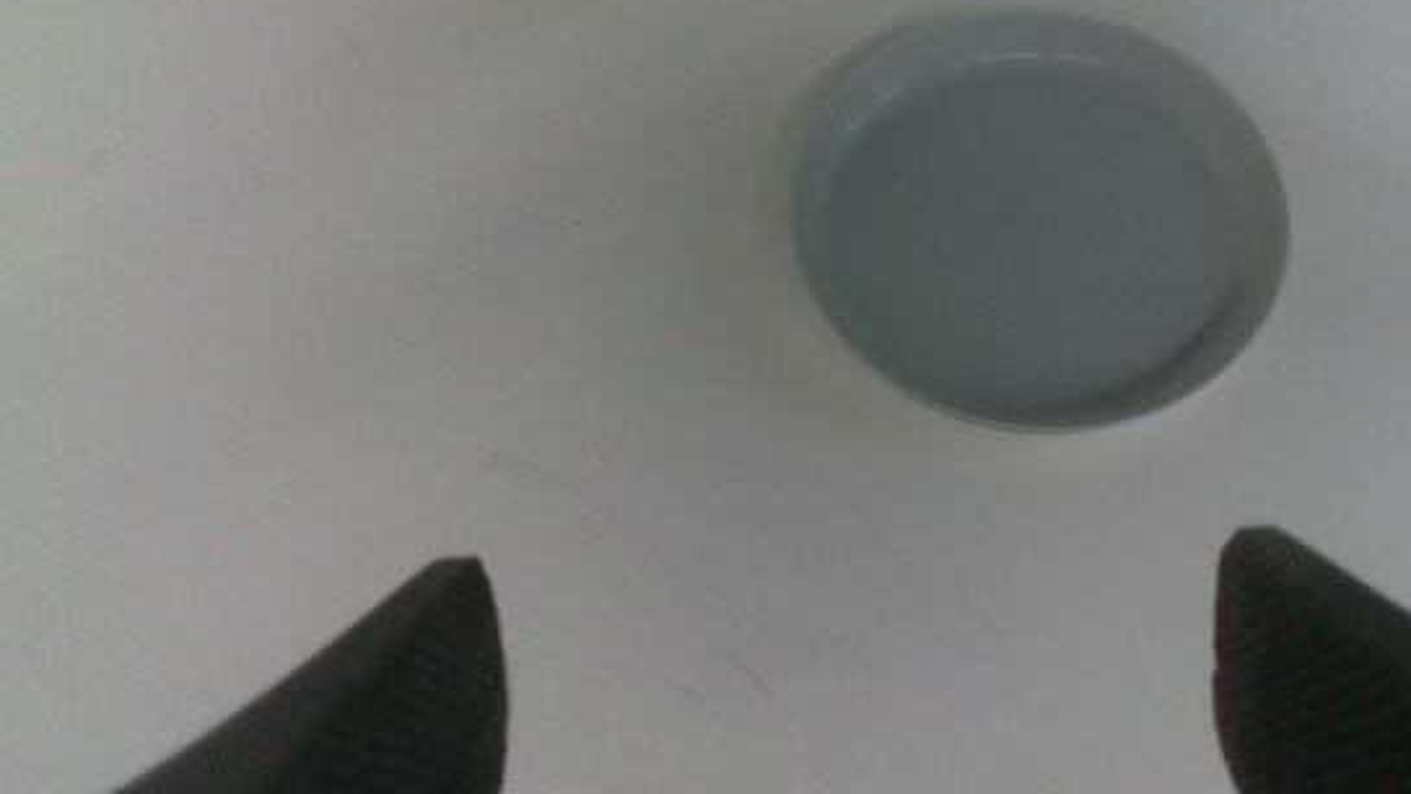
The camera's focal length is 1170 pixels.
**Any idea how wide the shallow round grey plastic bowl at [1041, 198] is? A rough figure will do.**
18 cm

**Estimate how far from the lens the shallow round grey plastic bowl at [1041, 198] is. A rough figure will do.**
45 cm

